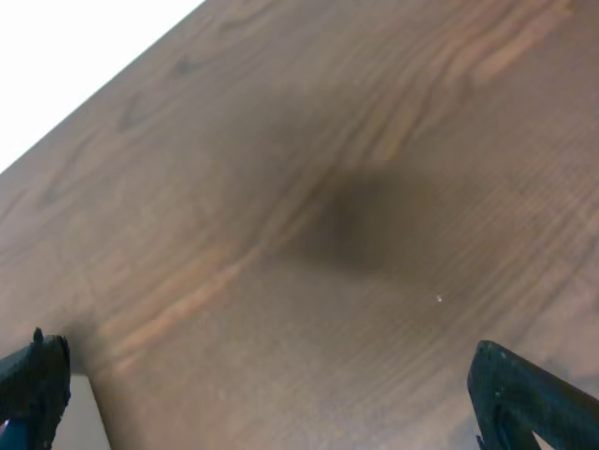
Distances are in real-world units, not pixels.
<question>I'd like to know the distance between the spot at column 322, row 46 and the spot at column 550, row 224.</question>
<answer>Straight line: 27.1 centimetres.</answer>
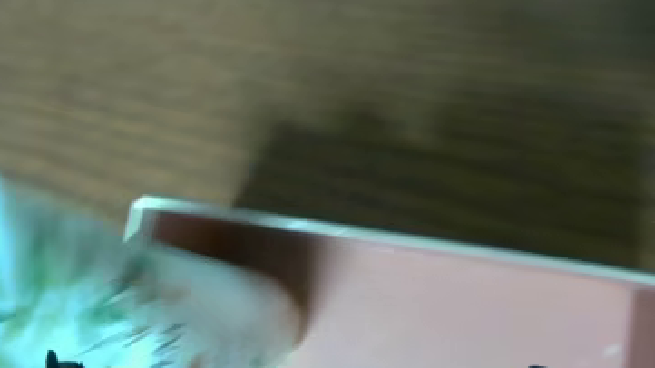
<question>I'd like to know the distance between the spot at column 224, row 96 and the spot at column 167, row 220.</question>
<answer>Straight line: 11.5 centimetres.</answer>
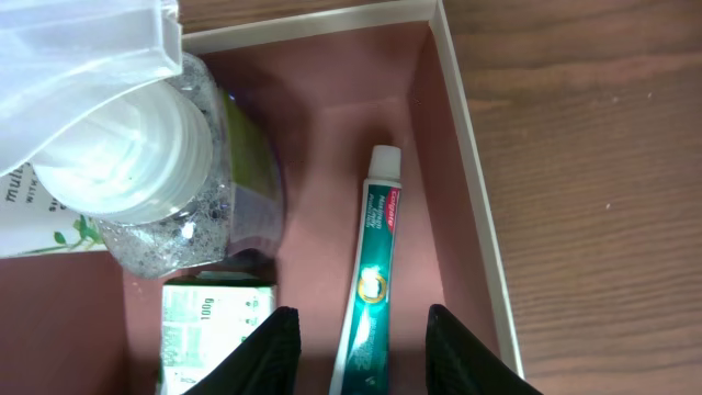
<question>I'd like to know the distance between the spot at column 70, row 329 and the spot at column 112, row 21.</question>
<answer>Straight line: 17.7 centimetres.</answer>
